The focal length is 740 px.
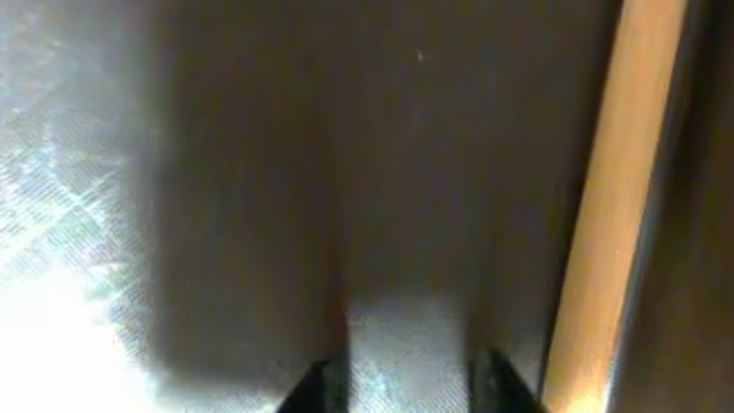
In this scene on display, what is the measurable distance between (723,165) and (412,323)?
46 mm

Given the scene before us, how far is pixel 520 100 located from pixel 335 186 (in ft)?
0.086

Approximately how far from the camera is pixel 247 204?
95 millimetres

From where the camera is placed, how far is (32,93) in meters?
0.088

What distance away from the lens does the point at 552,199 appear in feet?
0.320

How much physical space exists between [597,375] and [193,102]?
65 millimetres

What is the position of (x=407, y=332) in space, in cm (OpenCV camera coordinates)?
(0.6, 1.7, 10.2)

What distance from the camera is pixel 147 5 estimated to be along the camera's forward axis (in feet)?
0.283

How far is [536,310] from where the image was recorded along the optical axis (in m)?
0.102

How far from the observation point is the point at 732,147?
91mm

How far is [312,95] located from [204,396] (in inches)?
1.72

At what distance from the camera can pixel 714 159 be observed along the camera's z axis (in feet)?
0.304

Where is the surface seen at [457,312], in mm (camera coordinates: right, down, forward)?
(12, 14, 101)

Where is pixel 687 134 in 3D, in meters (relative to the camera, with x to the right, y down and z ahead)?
(0.042, -0.010, 0.095)

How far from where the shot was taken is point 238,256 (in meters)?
0.097

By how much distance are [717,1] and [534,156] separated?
1.19 inches

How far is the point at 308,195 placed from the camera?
0.095 meters

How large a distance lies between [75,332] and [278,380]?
2.7 cm
